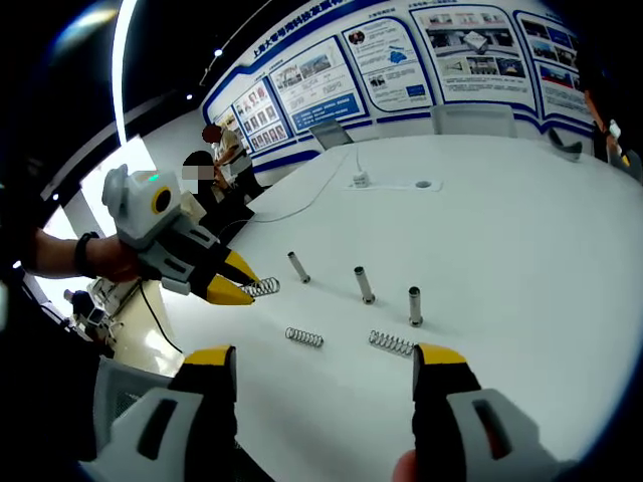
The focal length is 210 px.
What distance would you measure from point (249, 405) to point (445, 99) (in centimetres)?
227.2

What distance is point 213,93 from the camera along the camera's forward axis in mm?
2834

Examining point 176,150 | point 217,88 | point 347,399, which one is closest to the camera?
point 347,399

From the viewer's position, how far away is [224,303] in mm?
183

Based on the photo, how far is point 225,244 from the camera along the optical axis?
59.1 cm

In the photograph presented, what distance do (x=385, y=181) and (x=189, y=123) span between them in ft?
16.457

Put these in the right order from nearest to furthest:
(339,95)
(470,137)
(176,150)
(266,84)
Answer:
(470,137), (339,95), (266,84), (176,150)

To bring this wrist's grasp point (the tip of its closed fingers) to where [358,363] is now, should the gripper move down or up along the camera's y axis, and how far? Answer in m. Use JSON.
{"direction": "down", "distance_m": 0.063}

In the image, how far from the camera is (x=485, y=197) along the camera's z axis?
334 mm

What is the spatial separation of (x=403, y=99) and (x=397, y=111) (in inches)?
6.22

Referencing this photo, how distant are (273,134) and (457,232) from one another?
3267 millimetres

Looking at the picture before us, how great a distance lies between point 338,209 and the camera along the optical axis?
1.648ft

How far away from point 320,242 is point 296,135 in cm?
277.2

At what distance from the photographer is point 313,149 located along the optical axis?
269.0cm

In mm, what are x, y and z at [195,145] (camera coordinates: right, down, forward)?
(-2863, -2285, 3594)

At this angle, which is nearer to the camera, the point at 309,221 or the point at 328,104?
the point at 309,221

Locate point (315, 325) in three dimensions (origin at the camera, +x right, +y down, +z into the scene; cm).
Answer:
(-1.3, 10.2, 26.6)

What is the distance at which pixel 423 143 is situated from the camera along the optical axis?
0.734m

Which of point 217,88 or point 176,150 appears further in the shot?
point 176,150

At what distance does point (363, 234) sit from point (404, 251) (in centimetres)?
9.6

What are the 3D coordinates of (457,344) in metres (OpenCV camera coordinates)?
(0.138, 0.101, 0.174)

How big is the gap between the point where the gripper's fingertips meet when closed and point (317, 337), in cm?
12.3

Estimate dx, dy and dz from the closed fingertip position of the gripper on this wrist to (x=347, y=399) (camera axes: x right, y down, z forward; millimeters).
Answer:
(18, 91, 49)

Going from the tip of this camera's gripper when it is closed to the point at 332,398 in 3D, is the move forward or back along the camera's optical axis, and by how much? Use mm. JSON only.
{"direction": "forward", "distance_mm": 55}

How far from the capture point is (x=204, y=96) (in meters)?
3.011

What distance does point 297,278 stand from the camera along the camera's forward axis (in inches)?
13.98

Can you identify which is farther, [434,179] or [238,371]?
[434,179]
